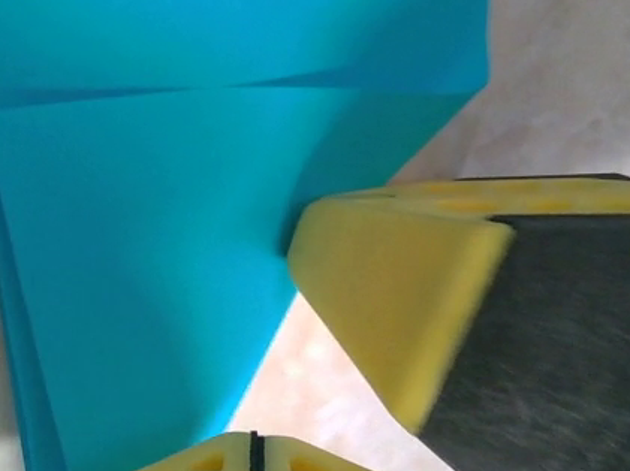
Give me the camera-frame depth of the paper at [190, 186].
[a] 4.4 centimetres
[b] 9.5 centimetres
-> b
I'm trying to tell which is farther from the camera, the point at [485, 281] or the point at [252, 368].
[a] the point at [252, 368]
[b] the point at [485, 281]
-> a
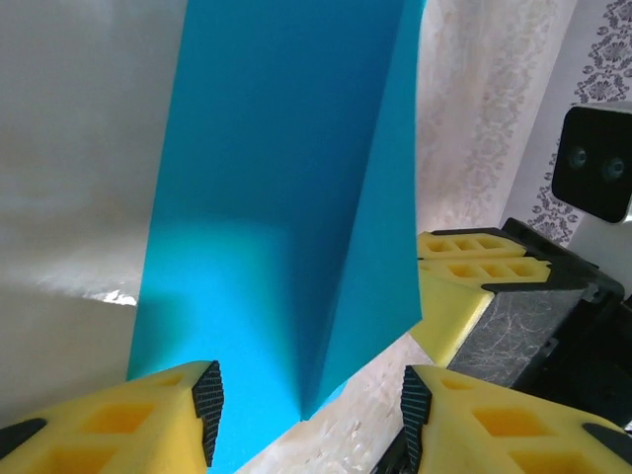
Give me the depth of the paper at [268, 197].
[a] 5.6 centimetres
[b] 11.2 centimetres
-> b
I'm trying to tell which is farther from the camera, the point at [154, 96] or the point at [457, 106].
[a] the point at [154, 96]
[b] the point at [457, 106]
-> b
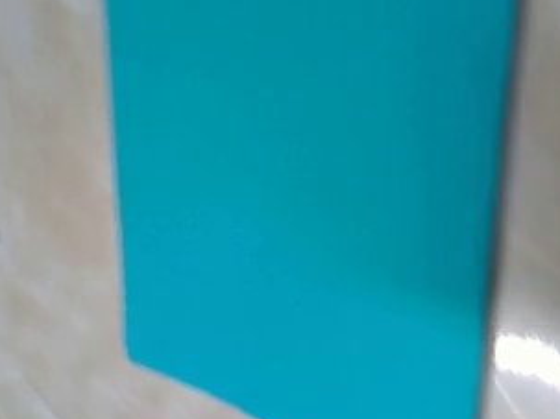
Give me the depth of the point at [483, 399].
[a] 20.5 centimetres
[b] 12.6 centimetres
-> b
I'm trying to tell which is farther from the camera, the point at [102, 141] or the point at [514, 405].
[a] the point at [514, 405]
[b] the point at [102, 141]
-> b
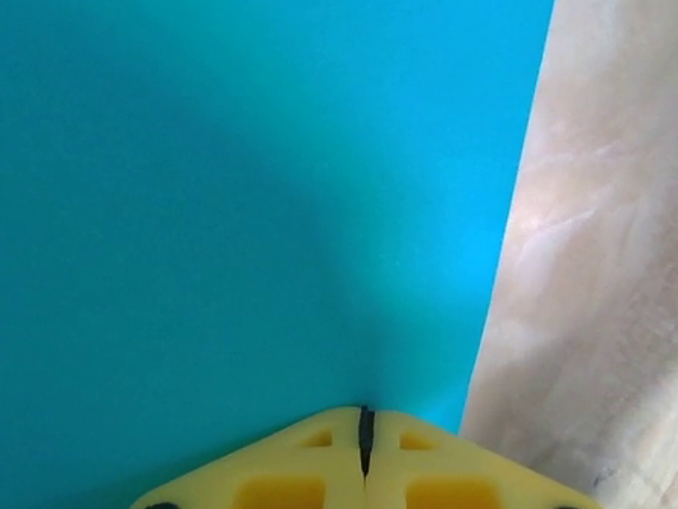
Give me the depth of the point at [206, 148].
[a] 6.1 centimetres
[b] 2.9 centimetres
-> a
